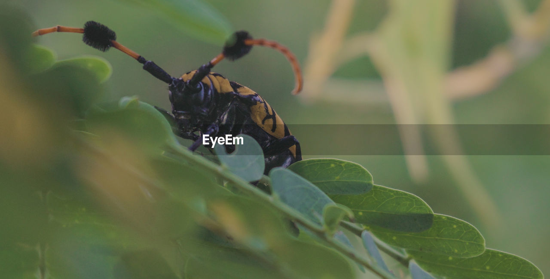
<question>i need the depth for the green leaf at (438,238)
1: 80 mm
2: 39 mm</question>
<answer>1</answer>
